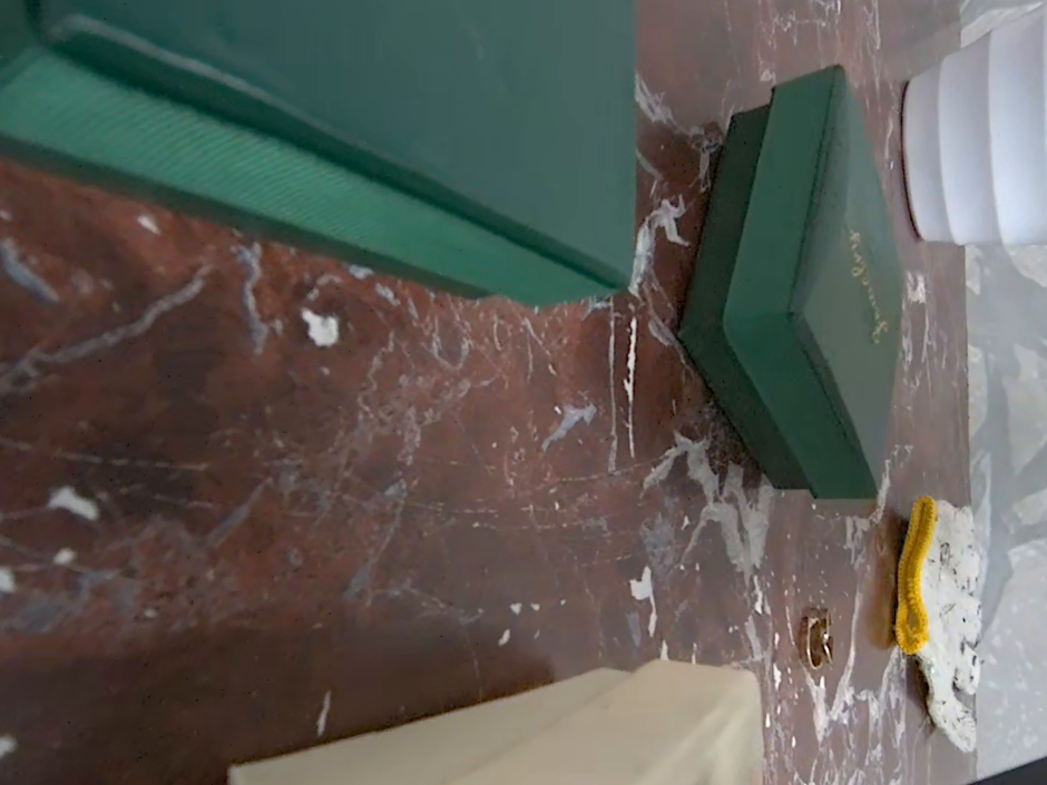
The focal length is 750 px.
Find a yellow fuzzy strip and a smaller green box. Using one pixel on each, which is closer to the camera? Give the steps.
Yellow fuzzy strip: at (915, 633), depth: about 38.7 cm
Smaller green box: at (795, 298), depth: about 17.9 cm
Comparison: 17.9 < 38.7
Answer: smaller green box
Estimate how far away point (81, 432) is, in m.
0.088
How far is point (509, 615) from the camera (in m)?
0.148
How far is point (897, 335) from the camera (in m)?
0.248
